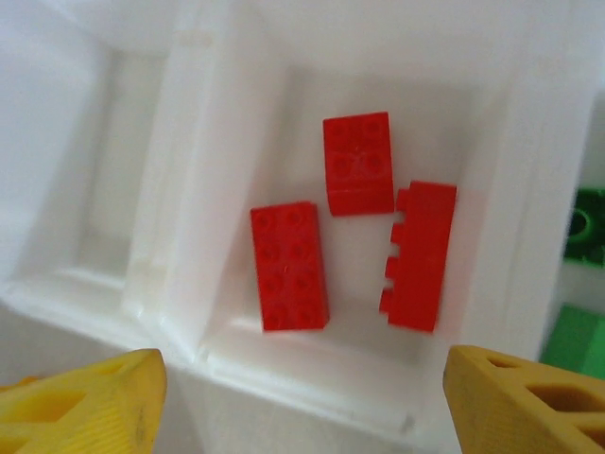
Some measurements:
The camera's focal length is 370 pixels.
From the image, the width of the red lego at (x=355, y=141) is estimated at three centimetres.
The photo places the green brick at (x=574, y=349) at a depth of fifteen centimetres.
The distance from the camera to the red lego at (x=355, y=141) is eighteen centimetres.
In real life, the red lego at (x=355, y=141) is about five centimetres long.
